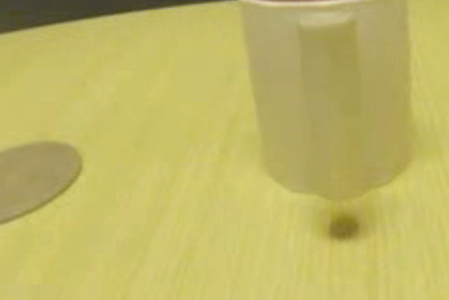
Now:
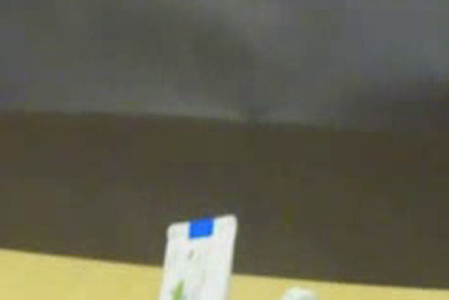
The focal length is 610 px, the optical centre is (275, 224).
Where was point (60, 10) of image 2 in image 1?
out of view
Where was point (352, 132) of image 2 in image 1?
out of view
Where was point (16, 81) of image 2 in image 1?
out of view
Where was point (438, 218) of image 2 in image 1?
out of view
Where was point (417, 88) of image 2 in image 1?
out of view
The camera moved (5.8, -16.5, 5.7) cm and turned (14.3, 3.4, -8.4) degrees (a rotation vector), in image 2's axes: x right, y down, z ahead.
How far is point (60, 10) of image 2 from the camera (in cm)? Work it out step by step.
In image 1: out of view, so can't triangulate
Depth ≈ 53.2 cm
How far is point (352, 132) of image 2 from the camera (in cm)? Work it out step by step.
In image 1: out of view, so can't triangulate
Depth ≈ 53.1 cm
